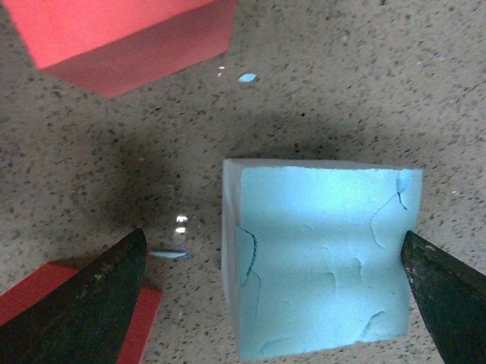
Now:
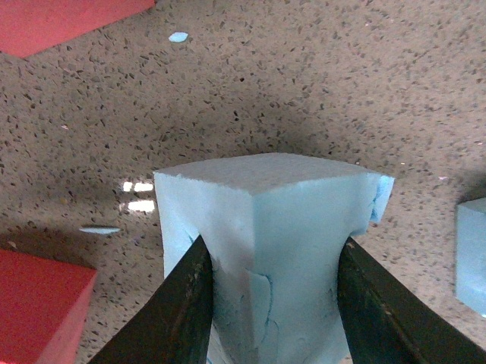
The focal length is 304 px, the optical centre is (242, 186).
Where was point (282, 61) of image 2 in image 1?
[340, 98]
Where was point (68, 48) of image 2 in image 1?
[149, 89]
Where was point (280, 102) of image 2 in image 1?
[338, 135]
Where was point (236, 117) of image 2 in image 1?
[297, 149]
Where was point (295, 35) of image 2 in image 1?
[352, 74]
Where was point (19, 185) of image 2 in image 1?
[98, 211]
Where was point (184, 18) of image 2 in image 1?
[252, 61]
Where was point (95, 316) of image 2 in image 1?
[157, 337]
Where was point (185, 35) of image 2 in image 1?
[253, 76]
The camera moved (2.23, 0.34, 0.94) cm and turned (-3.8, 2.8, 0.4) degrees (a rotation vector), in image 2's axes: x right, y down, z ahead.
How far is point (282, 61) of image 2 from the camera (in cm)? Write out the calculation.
Same point in image 1: (340, 98)
Lens distortion: small
Corrected for the turn = (340, 98) rotated by (3.8, -2.8, -0.4) degrees = (325, 77)
Parallax in x = 325 - 282 = 43 px
Pixels from centre = 325 - 242 = 83 px
Depth = (focal length * move right - pixels from centre * move ahead) / parallax = (304 * 2.23 - 83 * 0.94) / 43 = (677.92 - 78.02) / 43 = 599.9 / 43 = 14.0 cm
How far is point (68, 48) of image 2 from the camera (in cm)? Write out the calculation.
Same point in image 1: (149, 89)
Lens distortion: small
Corrected for the turn = (149, 89) rotated by (3.8, -2.8, -0.4) degrees = (129, 65)
Parallax in x = 129 - 68 = 61 px
Pixels from centre = 129 - 242 = -113 px
Depth = (focal length * move right - pixels from centre * move ahead) / parallax = (304 * 2.23 - (-113) * 0.94) / 61 = (677.92 - (-106.22)) / 61 = 784.14 / 61 = 12.9 cm
